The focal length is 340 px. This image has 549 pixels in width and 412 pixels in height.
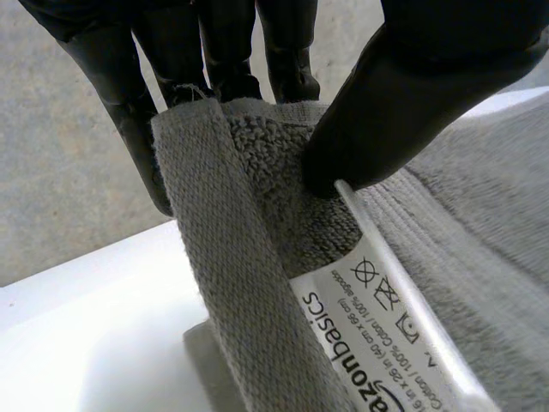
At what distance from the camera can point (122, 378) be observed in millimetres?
198

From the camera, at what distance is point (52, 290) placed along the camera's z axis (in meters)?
0.364

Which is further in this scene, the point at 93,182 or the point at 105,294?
the point at 93,182

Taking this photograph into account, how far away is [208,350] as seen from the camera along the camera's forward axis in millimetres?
207

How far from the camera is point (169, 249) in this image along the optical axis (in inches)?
15.86

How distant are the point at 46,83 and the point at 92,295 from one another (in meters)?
0.287

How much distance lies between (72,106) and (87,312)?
0.289 metres

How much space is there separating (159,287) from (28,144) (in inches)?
11.14

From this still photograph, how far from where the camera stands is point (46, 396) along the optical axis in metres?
0.197

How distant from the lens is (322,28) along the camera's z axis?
603 mm

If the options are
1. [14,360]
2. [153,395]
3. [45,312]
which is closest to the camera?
[153,395]

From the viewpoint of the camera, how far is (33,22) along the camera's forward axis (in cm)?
41.0

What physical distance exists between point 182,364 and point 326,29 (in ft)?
1.972

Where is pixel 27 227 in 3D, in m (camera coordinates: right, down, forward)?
(-0.324, 0.025, 0.436)

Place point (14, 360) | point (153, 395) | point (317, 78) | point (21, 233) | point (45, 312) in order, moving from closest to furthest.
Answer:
1. point (153, 395)
2. point (14, 360)
3. point (45, 312)
4. point (21, 233)
5. point (317, 78)

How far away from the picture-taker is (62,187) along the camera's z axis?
1.472 ft

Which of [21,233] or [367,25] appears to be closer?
[21,233]

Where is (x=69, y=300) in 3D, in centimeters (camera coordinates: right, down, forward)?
(-20.0, 8.9, 32.3)

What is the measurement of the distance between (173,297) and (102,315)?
0.060 m

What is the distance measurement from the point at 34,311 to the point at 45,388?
0.145 metres

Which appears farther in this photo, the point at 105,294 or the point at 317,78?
the point at 317,78

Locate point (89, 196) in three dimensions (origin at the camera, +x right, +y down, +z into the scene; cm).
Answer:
(-25.8, -1.7, 46.6)

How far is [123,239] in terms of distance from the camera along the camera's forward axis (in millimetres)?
489
